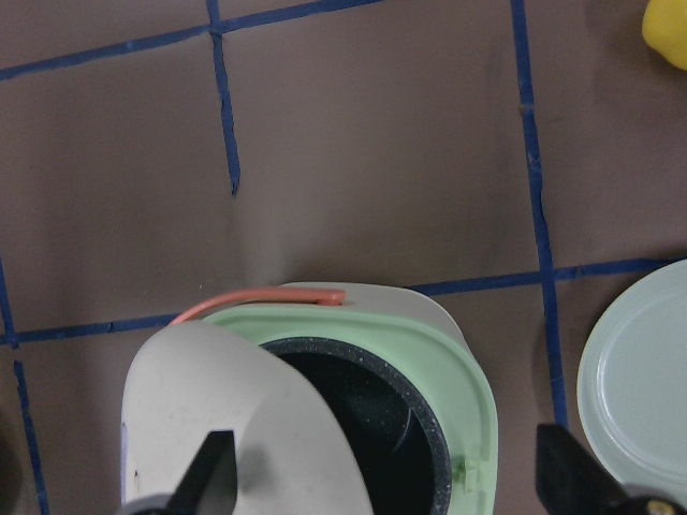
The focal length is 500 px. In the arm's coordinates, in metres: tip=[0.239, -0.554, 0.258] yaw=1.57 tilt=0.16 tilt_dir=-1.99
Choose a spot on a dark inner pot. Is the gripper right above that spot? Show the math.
Dark inner pot: at (354, 420)
Spot straight below the gripper: (396, 374)
Gap right in the image ≈ -0.038 m
Gap up in the image ≈ -0.070 m
Image right, in the arm's axes = (cos(yaw), sin(yaw)) = (cos(1.57), sin(1.57)) = (0.001, 1.000)
Image up, in the arm's axes = (-sin(yaw), cos(yaw)) = (-1.000, 0.001)
Move = gap right × image right + gap up × image up = -0.038 × (0.001, 1.000) + (-0.070) × (-1.000, 0.001) = (0.070, -0.038) m
Target = tip + move = (0.239, -0.554) + (0.070, -0.038) = (0.309, -0.592) m
Length of the move = √(0.070² + (-0.038)²) = 0.080 m
Lined up (within 0.02 m)? 0.080 ≥ 0.02, so no
